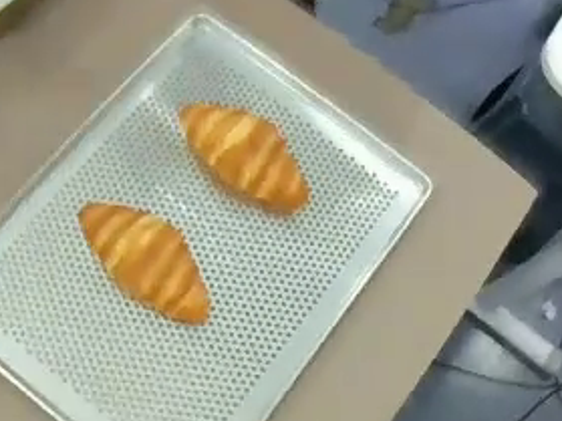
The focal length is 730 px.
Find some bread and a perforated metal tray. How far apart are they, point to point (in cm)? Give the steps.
Bread: at (146, 260), depth: about 61.7 cm
Perforated metal tray: at (168, 397), depth: about 63.6 cm
Difference across the image: about 12.1 cm
Depth difference = 63.6 - 61.7 = 1.9 cm
Distance = sqrt(difference across the image^2 + depth difference^2) = sqrt(12.1^2 + 1.9^2) = 12.2 cm
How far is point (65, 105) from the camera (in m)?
0.693
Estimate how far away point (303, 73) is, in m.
0.738
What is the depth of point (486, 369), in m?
1.624
